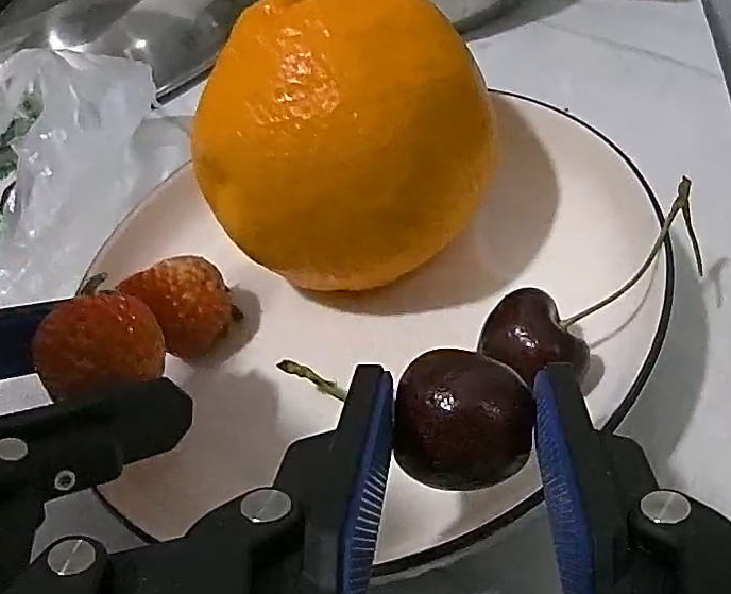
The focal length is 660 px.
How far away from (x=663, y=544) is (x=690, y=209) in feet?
0.542

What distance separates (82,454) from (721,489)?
14.8cm

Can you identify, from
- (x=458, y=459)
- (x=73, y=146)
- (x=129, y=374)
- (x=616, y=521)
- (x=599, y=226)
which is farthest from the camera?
(x=73, y=146)

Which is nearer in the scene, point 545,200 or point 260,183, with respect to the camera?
point 260,183

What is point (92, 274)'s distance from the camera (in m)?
0.214

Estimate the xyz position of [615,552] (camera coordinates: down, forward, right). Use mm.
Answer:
(32, 72, 29)

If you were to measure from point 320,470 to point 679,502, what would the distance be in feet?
0.163

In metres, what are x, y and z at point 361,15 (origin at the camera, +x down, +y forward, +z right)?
(-0.072, 0.159, -0.002)

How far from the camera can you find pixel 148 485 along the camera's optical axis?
16.7cm

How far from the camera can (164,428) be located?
0.483ft

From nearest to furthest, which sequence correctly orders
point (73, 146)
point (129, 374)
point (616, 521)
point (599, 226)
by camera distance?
point (616, 521), point (129, 374), point (599, 226), point (73, 146)

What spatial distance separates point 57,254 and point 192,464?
0.315 feet

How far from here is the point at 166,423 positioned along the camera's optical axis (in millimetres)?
147

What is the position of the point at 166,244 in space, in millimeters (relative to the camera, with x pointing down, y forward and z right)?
(-18, 237, -75)

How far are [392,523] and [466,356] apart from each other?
0.175 feet

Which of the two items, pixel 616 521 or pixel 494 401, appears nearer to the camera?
pixel 616 521

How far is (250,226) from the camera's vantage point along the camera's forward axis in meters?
0.178

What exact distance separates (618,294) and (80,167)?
20.1 centimetres

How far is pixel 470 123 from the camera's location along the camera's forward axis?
6.64 inches

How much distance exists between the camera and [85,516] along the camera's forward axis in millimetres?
190

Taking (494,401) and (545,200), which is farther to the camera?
(545,200)

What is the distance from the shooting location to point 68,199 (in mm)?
225

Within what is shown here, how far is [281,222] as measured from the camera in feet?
0.556
